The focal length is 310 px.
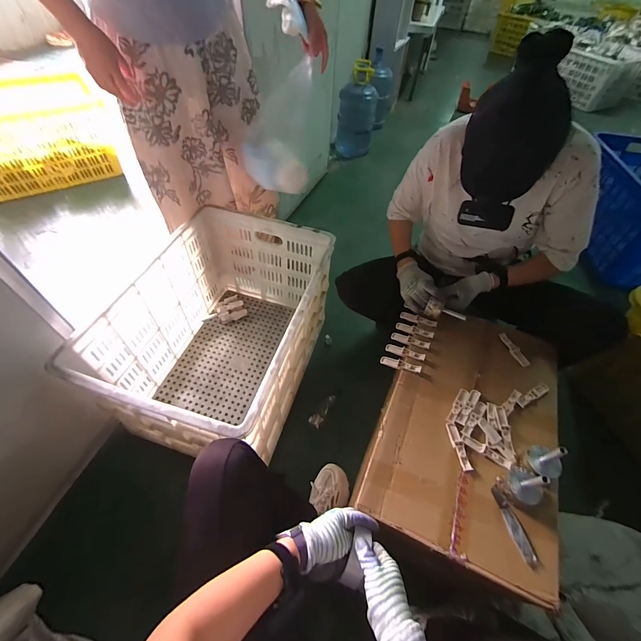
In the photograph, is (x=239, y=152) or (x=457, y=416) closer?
(x=457, y=416)

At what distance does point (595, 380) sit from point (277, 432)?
1090mm

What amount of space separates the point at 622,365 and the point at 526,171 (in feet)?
2.593

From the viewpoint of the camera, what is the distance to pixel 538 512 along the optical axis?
22.99 inches

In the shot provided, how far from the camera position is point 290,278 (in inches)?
46.29

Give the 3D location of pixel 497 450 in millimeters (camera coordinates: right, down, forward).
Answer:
(367, 270, 650)

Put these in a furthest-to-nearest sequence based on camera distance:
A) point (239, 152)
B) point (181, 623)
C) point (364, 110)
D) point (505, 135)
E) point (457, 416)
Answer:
point (364, 110) → point (239, 152) → point (457, 416) → point (505, 135) → point (181, 623)

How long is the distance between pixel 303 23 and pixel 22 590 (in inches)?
58.94

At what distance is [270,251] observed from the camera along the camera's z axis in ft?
3.632

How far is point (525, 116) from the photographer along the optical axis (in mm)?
572

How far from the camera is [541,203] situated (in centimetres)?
77.7

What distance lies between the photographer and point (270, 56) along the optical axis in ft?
3.633

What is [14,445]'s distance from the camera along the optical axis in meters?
0.763

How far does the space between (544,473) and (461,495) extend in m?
0.160

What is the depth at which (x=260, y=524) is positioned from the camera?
1.731 ft

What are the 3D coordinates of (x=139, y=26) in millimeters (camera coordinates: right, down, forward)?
(-390, -632, 673)

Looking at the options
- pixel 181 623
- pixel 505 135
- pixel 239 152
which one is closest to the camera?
pixel 181 623

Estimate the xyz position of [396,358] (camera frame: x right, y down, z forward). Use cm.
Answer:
(19.3, 9.7, 79.5)

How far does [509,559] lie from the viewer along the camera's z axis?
0.548 m

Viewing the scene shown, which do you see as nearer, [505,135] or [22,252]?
[505,135]

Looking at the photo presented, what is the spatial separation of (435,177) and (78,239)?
1822 mm

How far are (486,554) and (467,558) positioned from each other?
0.122 feet

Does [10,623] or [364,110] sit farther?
[364,110]
